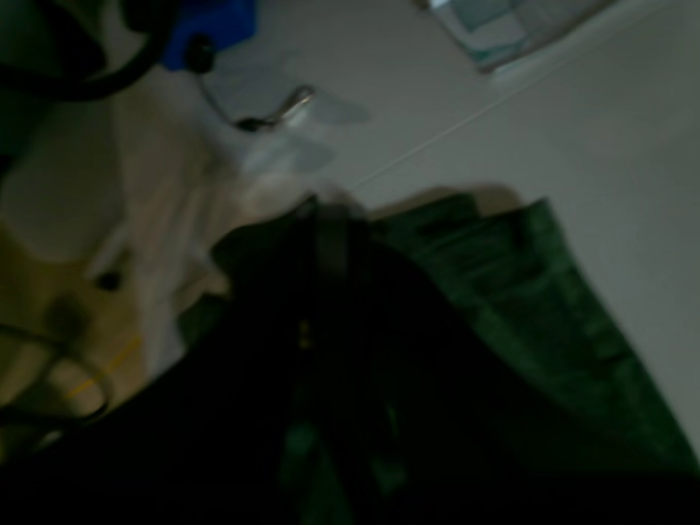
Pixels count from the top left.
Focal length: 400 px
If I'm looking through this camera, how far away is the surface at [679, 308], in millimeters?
185 millimeters
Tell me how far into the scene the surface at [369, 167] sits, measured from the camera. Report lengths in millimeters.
276 millimeters
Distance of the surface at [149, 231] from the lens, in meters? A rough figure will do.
0.33 meters
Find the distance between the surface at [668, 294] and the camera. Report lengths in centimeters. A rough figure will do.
19 centimeters
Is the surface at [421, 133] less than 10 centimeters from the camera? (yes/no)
No
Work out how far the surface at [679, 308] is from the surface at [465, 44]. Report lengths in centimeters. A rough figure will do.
22 centimeters
